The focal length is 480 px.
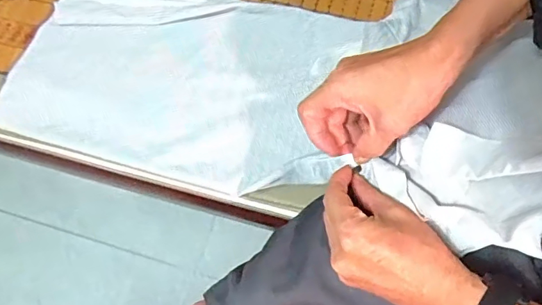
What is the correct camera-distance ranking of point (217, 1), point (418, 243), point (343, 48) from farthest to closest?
point (217, 1) → point (343, 48) → point (418, 243)

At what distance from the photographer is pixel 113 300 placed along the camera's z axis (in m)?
0.978

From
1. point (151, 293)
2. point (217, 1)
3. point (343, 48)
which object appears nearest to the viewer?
point (343, 48)

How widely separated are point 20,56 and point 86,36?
79mm

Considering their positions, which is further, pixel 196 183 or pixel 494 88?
pixel 196 183

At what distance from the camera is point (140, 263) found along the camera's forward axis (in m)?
0.979

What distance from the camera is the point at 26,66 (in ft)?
2.063

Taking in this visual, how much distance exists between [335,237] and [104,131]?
12.87 inches

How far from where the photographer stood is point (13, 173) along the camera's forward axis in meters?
1.052

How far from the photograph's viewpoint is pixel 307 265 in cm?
42.3

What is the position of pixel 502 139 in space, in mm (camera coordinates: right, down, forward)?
(183, -11, 352)

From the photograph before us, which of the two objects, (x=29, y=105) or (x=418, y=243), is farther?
(x=29, y=105)

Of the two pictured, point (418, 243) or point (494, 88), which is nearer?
point (418, 243)

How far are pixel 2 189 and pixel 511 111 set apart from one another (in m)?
0.999

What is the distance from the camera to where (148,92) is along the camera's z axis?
589mm

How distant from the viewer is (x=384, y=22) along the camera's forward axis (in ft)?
1.698

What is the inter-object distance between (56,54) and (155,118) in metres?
0.150

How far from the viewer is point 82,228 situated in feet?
3.311

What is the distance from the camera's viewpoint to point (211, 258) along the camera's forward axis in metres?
0.951

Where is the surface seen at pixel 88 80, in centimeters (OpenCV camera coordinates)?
(-19.9, -8.0, 61.1)

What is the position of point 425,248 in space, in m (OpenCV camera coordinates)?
(0.114, 0.071, 0.338)

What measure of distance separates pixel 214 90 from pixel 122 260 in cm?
54.6

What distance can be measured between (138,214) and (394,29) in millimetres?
658
